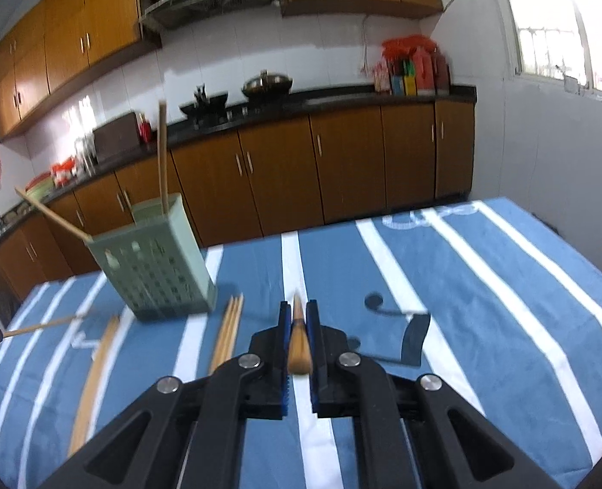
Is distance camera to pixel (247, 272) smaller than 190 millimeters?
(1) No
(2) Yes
1
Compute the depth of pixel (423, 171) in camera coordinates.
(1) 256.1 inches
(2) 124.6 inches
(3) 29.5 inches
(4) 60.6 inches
4
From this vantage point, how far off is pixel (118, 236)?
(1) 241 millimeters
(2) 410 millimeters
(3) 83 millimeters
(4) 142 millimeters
1
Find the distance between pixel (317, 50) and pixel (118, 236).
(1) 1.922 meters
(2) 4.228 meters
1
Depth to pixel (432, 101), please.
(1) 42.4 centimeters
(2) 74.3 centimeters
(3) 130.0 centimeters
3
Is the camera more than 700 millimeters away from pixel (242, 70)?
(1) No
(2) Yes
2
